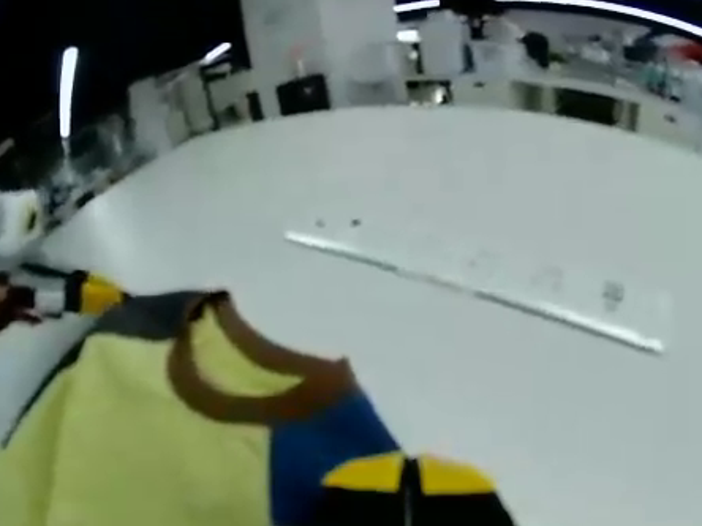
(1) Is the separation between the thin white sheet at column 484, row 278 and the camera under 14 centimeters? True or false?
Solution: false
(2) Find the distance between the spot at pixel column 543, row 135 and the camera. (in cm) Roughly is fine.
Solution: Maybe 44 centimeters.
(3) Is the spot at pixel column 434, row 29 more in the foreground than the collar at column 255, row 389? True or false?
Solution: false
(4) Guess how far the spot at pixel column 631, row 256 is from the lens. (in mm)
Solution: Maybe 176 millimeters.
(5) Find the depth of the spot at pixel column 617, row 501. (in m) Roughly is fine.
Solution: I'd say 0.07 meters.
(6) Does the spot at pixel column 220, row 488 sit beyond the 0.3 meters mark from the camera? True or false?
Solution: false
